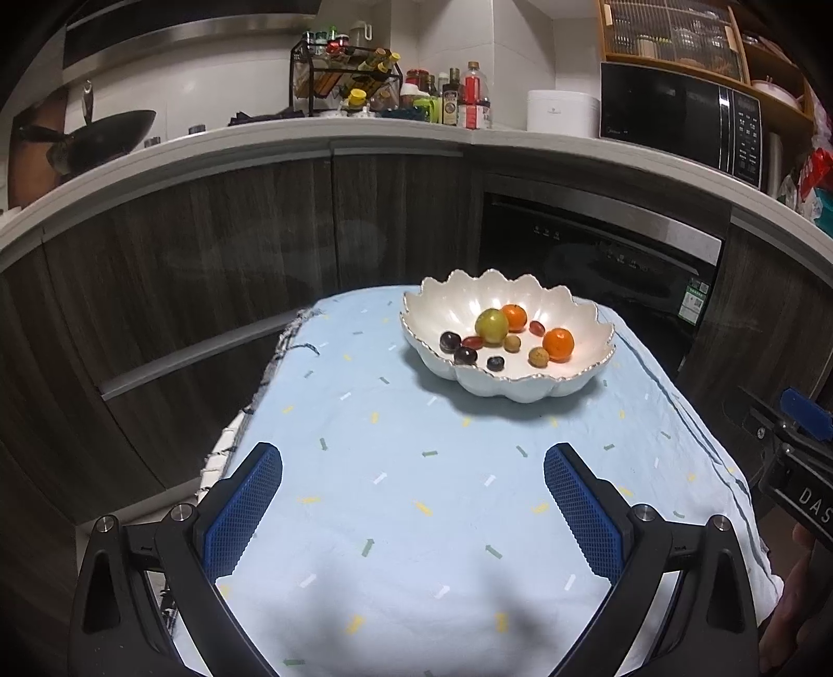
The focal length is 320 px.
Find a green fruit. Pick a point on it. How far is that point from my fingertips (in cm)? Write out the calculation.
Where the fingertips would meet: at (409, 439), depth ≈ 13.1 cm
Green fruit: at (493, 325), depth ≈ 41.7 cm
Ahead = object depth - fingertip depth = 41.7 - 13.1 = 28.6 cm
Right of the fingertips ≈ 11.2 cm
Down from the fingertips ≈ -7.5 cm
Straight-line distance = √(ahead² + right² + down²) = √(28.6² + 11.2² + (-7.5)²) = 31.6 cm
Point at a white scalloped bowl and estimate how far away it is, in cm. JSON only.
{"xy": [452, 304], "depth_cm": 49.0}
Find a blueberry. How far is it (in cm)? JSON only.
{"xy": [449, 341], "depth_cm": 41.5}
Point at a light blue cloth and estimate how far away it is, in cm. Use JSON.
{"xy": [412, 543], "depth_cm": 21.4}
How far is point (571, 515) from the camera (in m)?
0.08
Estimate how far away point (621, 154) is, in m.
0.40
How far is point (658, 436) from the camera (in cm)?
28.3
